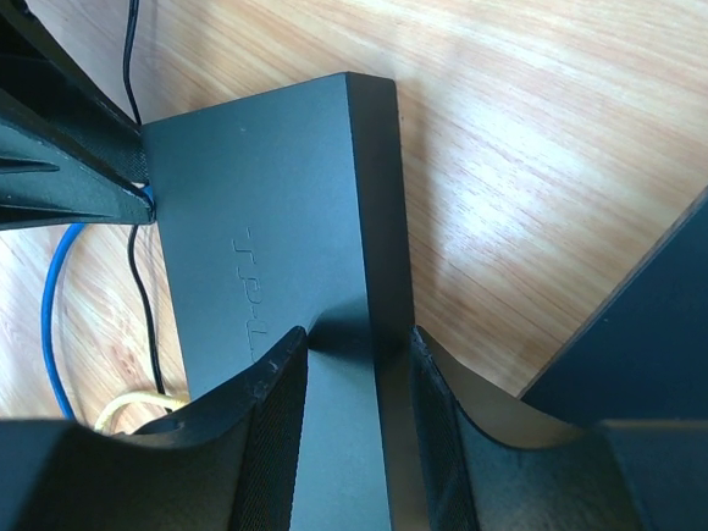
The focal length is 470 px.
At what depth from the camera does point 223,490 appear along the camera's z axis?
59mm

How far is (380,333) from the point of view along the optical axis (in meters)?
0.138

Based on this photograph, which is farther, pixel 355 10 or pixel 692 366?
pixel 355 10

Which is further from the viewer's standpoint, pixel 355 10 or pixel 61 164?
pixel 61 164

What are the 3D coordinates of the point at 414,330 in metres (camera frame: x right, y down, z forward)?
(0.017, 0.019, 0.136)

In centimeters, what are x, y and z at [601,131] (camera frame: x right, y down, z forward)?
(6.0, -3.2, 11.3)

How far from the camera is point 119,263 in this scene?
262mm

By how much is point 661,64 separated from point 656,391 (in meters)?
0.071

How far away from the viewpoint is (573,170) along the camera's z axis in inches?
4.66

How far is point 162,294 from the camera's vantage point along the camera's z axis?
0.243 metres

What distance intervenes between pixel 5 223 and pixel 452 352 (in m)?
0.171

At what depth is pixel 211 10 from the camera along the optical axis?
0.590 feet

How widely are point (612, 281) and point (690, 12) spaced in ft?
0.201

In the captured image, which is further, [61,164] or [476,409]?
[61,164]

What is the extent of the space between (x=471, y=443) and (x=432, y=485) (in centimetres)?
4.2

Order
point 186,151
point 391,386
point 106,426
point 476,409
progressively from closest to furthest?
point 476,409 → point 391,386 → point 186,151 → point 106,426

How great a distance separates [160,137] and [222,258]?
0.166 feet

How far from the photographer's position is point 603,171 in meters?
0.114

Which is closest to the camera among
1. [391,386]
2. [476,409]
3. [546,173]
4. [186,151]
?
[476,409]

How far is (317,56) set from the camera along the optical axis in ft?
0.512

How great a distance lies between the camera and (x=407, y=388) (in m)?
0.152

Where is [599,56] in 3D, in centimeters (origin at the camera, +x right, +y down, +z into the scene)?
(5.8, -4.9, 10.9)
